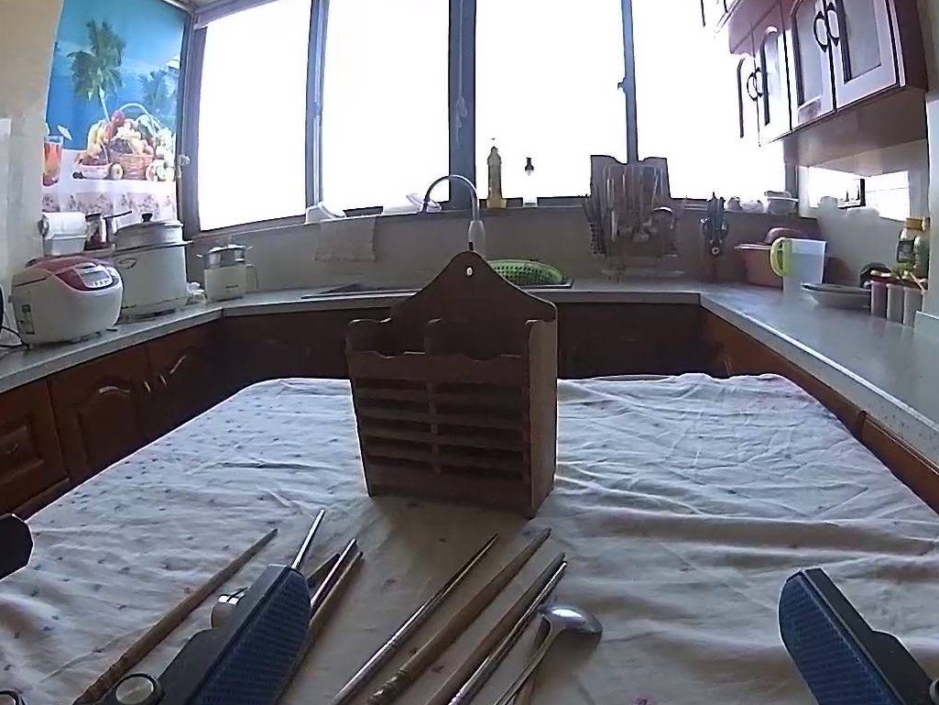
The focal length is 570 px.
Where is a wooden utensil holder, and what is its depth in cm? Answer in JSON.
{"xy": [455, 375], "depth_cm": 38.5}
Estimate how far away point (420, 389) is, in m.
0.40
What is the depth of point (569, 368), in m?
1.51
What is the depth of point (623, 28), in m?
1.86
